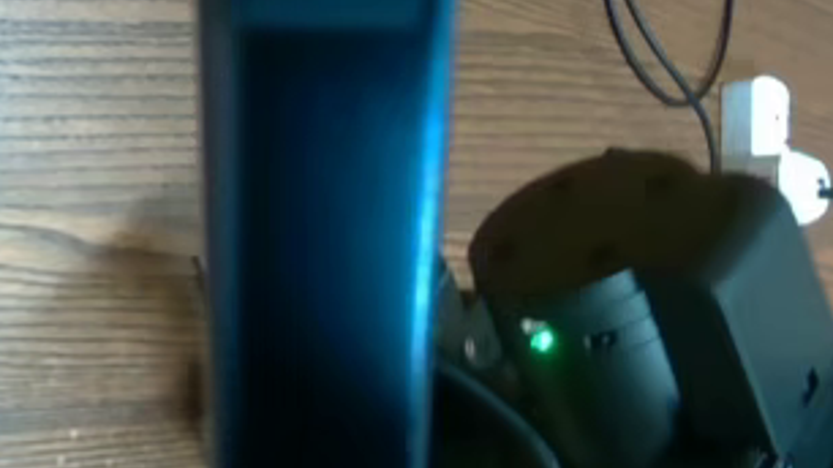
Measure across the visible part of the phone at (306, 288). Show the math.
Actual span ≈ 1.2 cm
Opposite edges: (210, 288), (431, 288)
Apparent span = 431 - 210 = 221 px
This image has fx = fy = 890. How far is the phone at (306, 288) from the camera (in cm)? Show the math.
Distance from the camera = focal length · actual span / apparent span = 890 · 1.2 / 221 = 4.8 cm
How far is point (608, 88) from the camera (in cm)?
54.8
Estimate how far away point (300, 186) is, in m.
0.05
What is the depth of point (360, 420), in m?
0.05
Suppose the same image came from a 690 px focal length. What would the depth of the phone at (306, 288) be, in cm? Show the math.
Distance from the camera = focal length · actual span / apparent span = 690 · 1.2 / 221 = 3.7 cm
